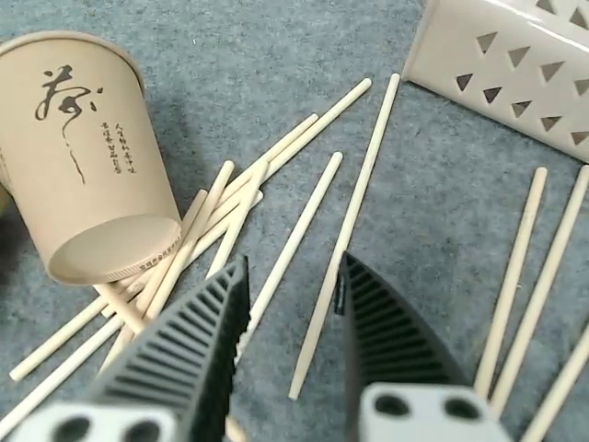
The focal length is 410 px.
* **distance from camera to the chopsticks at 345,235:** 0.205 m.
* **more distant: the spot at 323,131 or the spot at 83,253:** The spot at 323,131.
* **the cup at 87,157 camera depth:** 0.153 m.
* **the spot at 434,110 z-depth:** 0.246 m.
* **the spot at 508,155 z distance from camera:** 0.233 m.
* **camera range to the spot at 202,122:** 0.238 m.
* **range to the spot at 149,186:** 0.161 m.
